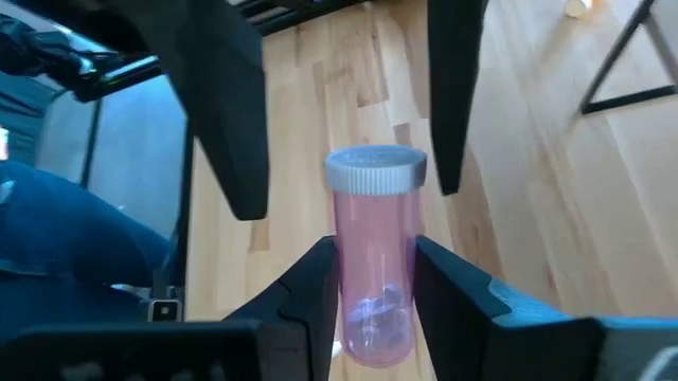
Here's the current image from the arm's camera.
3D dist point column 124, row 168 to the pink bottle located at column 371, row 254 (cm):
198
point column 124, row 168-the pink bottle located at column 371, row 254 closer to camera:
pink bottle located at column 371, row 254
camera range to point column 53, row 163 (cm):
191
